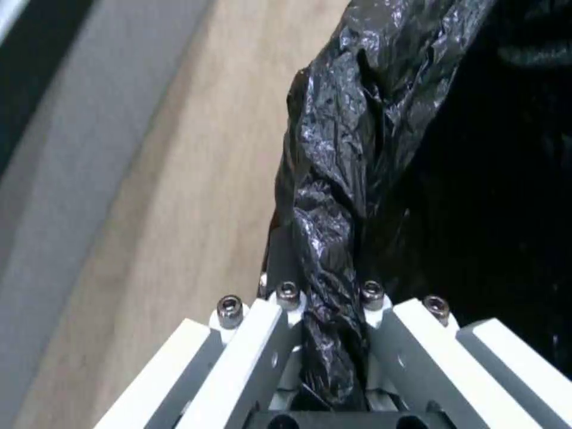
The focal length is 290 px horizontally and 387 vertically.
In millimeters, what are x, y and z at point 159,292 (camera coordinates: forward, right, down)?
(439, -193, 85)

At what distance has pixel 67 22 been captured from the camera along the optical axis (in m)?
0.317

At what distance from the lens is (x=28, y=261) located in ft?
1.211

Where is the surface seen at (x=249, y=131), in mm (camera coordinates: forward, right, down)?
(523, -69, -116)

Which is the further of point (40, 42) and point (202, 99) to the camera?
point (202, 99)

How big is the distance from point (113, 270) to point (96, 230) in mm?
62

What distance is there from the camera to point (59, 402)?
399mm

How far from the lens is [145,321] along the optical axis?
42.7 cm

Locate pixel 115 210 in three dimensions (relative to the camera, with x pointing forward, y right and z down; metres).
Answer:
(0.493, -0.292, -0.009)

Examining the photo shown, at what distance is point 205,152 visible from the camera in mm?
517

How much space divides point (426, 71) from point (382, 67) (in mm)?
20

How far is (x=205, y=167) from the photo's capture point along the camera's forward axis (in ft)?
1.660

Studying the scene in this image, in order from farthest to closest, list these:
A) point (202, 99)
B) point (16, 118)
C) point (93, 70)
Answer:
point (202, 99), point (93, 70), point (16, 118)

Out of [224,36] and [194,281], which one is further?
[224,36]

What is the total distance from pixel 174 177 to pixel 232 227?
0.133m

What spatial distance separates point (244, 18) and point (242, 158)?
0.265 m

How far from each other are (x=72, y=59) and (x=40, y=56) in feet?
0.235

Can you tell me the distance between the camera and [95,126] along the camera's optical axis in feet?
1.382

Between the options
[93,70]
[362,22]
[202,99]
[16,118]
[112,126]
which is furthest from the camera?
[202,99]

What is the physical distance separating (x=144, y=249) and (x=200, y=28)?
1.232ft

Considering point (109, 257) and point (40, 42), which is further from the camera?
point (109, 257)

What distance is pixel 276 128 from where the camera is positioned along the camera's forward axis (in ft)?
1.697

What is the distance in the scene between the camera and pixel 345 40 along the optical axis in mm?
112
